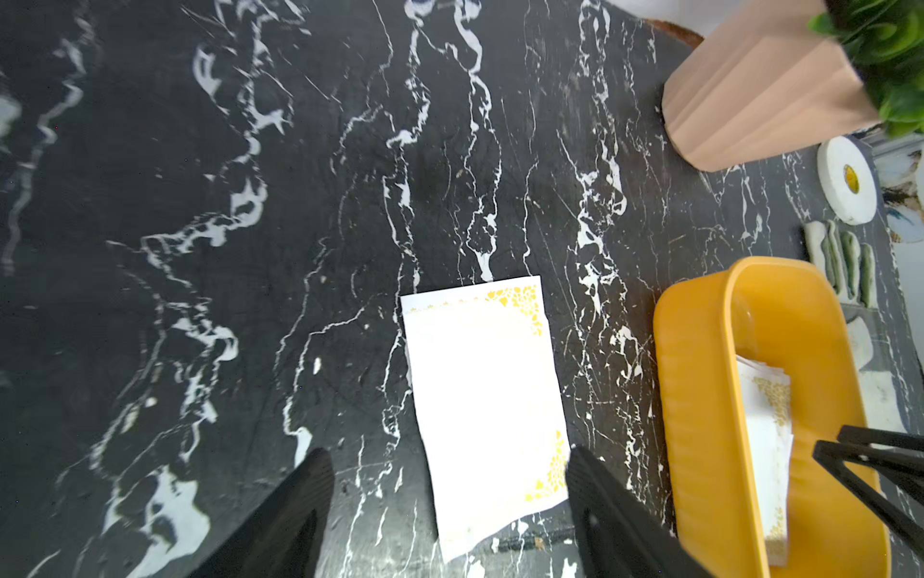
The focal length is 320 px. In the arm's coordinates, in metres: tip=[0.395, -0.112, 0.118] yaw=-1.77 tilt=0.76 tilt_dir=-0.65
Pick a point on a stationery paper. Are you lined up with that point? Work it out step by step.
Stationery paper: pixel (479, 344)
Spot straight below the gripper: (384, 410)
Offset right in the image ~ 0.059 m
Offset up in the image ~ 0.035 m
Image right, in the arm's axes = (cos(yaw), sin(yaw)) = (cos(-1.77), sin(-1.77)) = (-0.198, -0.980)
Image up, in the arm's axes = (-sin(yaw), cos(yaw)) = (0.980, -0.198)
Move = offset right * image right + offset up * image up = 0.059 * (-0.198, -0.980) + 0.035 * (0.980, -0.198) = (0.023, -0.065) m
New position = tip + move = (0.395, -0.112) + (0.023, -0.065) = (0.418, -0.177) m
Length of the move = sqrt(0.023**2 + (-0.065)**2) = 0.069 m
Lined up (within 0.02 m)? 0.069 >= 0.02, so no
